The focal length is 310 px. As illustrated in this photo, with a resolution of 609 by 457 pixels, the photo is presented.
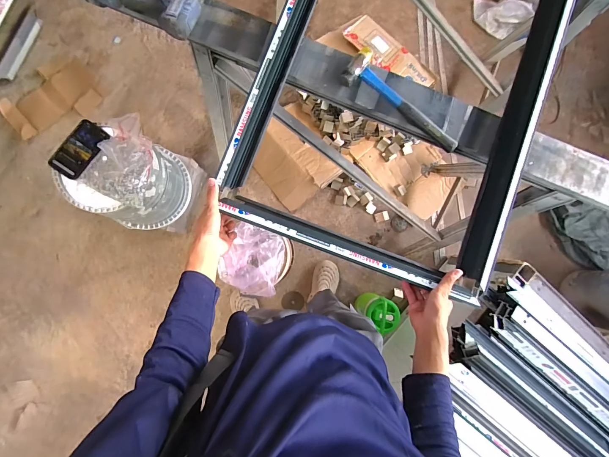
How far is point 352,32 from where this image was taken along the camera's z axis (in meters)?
1.217

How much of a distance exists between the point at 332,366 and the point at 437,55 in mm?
1606

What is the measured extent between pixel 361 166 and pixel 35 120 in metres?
1.513

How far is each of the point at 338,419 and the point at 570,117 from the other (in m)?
1.793

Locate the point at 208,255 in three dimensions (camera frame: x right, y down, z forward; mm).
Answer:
(-174, 50, 561)

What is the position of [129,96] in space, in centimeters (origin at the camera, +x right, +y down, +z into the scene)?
(-81.4, -61.2, 143.2)

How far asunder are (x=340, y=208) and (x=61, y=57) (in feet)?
4.872

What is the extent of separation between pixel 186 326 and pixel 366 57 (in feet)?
2.081

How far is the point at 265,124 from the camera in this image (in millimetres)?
675

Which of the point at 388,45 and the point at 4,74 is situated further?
the point at 4,74

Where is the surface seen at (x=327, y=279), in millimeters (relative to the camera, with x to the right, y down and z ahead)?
(105, 227, 1376)

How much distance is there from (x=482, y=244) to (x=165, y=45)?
161.5cm

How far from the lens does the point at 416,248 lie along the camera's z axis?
4.422 ft

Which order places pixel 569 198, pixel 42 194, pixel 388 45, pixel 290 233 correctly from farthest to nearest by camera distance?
pixel 42 194 > pixel 388 45 > pixel 569 198 > pixel 290 233

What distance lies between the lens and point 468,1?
1465 millimetres

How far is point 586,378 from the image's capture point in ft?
3.058

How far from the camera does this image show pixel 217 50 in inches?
27.53

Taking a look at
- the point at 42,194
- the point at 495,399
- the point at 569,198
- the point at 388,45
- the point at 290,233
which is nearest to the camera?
the point at 290,233

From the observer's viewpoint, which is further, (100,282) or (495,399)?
(100,282)

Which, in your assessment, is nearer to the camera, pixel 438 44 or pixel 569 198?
pixel 569 198

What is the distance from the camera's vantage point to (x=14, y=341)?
1.367m

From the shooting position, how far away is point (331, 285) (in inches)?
54.25

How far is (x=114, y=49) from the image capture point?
1.450 metres
